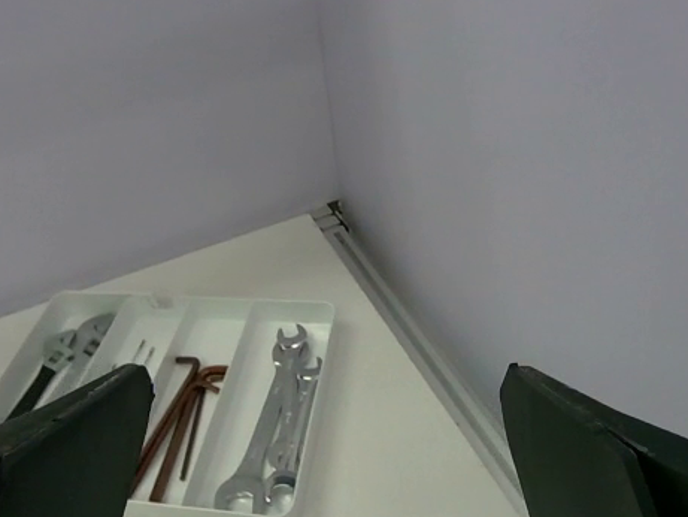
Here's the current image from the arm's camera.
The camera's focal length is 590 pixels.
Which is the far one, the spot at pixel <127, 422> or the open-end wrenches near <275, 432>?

open-end wrenches near <275, 432>

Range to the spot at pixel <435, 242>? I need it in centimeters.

63.6

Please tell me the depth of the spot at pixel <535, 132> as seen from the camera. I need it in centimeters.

42.7

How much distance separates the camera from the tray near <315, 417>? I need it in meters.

0.574

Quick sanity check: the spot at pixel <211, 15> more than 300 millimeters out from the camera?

Yes

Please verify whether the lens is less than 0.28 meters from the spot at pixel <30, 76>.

No

